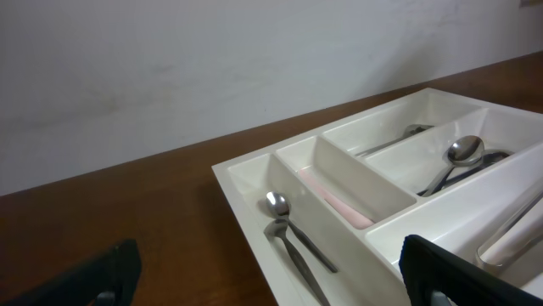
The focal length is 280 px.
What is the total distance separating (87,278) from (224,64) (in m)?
0.537

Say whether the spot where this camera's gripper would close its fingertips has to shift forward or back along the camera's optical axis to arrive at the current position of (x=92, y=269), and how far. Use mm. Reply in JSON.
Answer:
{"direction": "back", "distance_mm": 24}

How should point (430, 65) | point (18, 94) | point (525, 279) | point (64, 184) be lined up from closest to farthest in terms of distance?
point (525, 279) < point (18, 94) < point (64, 184) < point (430, 65)

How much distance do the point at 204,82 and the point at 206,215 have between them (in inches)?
11.52

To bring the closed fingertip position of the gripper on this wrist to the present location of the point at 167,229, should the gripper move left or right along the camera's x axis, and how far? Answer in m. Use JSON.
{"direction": "left", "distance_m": 0.144}

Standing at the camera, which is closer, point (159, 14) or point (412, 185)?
point (412, 185)

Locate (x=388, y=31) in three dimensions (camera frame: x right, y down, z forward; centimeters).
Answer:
(26.1, -27.6, 61.8)

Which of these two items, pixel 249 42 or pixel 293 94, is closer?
pixel 249 42

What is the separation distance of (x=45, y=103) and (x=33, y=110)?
2.5cm

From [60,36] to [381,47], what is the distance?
639 millimetres

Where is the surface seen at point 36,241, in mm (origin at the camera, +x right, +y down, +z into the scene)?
(-351, 131, 406)

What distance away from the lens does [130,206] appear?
44.3 centimetres

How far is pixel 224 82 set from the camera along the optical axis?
0.574 m

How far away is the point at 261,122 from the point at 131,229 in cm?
34.8

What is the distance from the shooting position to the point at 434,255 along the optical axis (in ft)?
0.251

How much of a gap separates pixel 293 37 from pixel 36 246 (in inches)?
22.29

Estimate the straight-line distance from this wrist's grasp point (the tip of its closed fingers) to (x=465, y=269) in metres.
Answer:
0.056

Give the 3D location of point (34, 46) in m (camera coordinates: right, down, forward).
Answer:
(-0.410, -0.184, 0.469)

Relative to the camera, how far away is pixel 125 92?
0.534m

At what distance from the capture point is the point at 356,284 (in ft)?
0.855

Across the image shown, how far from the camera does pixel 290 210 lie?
36.3 cm

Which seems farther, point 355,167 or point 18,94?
point 18,94

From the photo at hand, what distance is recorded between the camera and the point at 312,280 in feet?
0.892

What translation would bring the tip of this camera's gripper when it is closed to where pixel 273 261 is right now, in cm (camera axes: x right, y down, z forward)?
(0.2, 6.4, 15.3)

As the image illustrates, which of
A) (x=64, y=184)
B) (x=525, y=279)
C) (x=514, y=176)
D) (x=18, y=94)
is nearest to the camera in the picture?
(x=525, y=279)

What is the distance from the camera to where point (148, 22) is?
1.628ft

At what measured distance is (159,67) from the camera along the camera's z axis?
53.1 centimetres
